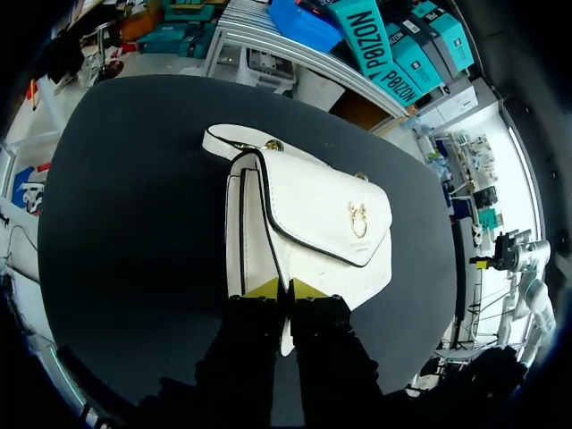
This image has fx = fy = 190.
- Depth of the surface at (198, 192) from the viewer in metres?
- About 0.178 metres from the camera.
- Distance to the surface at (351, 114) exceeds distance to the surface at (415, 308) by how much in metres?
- by 0.743 metres
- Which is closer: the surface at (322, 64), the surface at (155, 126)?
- The surface at (155, 126), by the look of it.
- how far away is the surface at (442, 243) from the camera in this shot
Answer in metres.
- Roughly 0.503 metres.
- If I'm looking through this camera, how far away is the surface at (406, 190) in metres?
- It's roughly 0.410 metres from the lens.
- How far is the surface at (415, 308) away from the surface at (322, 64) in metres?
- Estimated: 0.787 metres.
